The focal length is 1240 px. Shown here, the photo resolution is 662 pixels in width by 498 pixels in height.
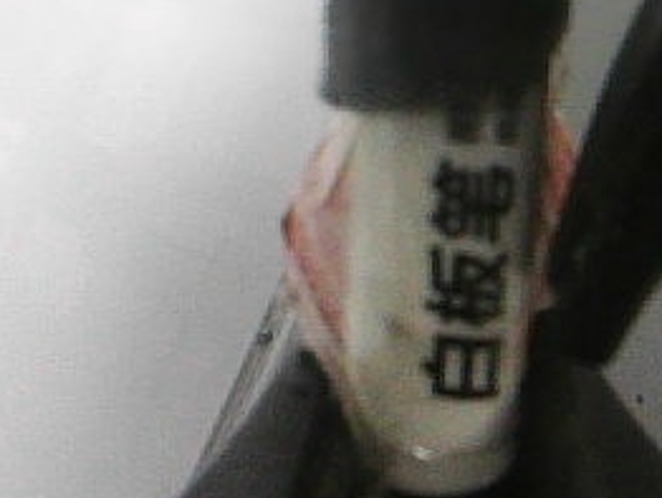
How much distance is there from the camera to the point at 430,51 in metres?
0.09

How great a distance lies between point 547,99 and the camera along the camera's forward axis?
9.0cm

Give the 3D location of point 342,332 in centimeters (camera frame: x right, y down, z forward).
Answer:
(0.1, 0.7, 10.5)

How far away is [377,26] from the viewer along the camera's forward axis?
0.289 ft

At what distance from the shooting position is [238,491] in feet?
0.30

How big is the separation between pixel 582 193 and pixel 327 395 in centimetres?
3.2

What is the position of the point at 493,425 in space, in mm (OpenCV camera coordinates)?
(14, 15, 103)

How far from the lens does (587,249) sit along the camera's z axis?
0.304 feet

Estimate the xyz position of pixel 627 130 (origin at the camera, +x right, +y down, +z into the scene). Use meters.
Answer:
(0.018, -0.007, 0.075)

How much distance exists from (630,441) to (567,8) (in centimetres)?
3.6

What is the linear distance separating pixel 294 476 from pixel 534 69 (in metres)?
0.04

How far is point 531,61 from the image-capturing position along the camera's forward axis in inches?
3.41

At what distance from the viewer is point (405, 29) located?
8.7cm

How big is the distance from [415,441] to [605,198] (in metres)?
0.03

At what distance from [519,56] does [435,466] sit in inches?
1.43

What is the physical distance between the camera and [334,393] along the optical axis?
108mm

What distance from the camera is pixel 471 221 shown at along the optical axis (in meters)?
0.09
